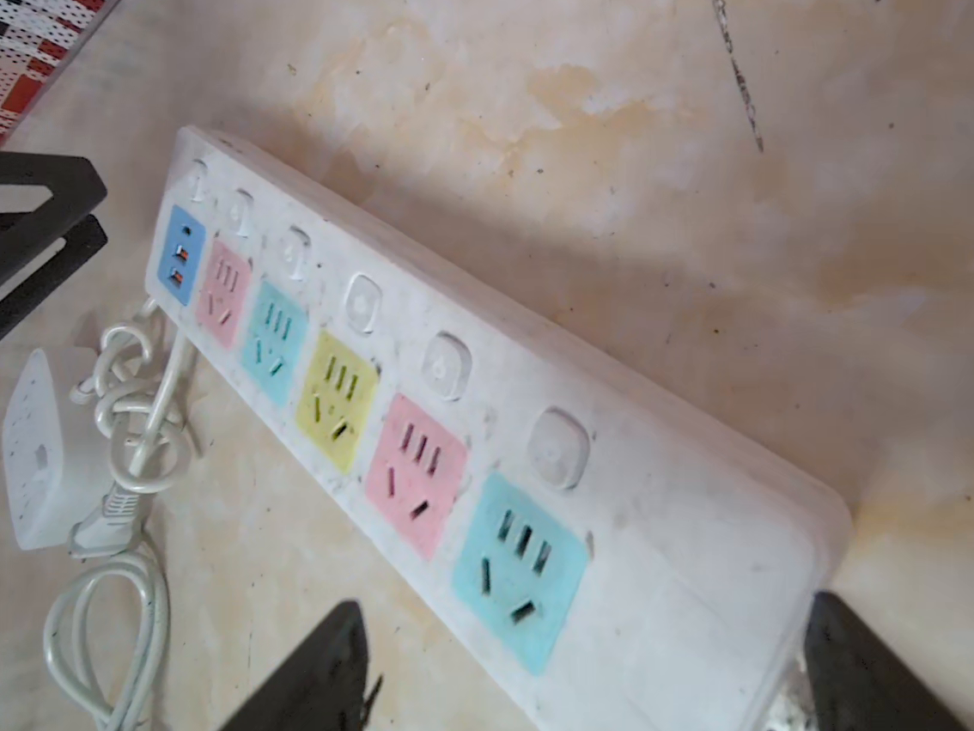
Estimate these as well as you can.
Q1. Quick one: depth of the white plastic power strip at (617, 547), in meters?
A1. 0.13 meters

Q2. lateral offset of the white plastic power strip from the end effector's fingertips. Report lengths in meters.
A2. Right by 0.01 meters

